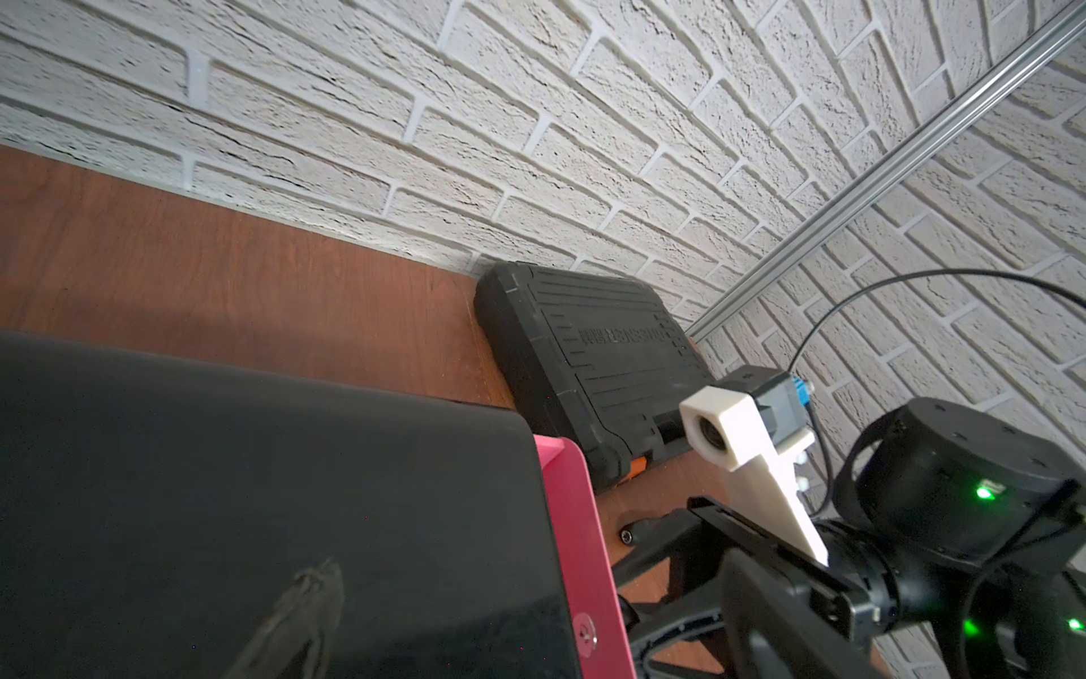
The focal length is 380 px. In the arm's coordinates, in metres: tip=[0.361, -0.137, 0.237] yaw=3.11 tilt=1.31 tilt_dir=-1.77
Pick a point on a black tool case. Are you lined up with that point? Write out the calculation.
Black tool case: at (601, 364)
Spot straight below the gripper: (451, 614)
Offset right in the image ~ 0.187 m
Offset up in the image ~ 0.278 m
Image right, in the arm's axes = (cos(yaw), sin(yaw)) = (cos(3.11), sin(3.11)) = (-1.000, 0.032)
Image up, in the arm's axes = (-sin(yaw), cos(yaw)) = (-0.032, -1.000)
Move = offset right * image right + offset up * image up = 0.187 * (-1.000, 0.032) + 0.278 * (-0.032, -1.000) = (-0.196, -0.272) m
Goal = tip + move = (0.361, -0.137) + (-0.196, -0.272) = (0.165, -0.409) m
Distance to move = sqrt((-0.196)**2 + (-0.272)**2) = 0.335 m
Lined up (within 0.02 m)? 0.335 >= 0.02, so no
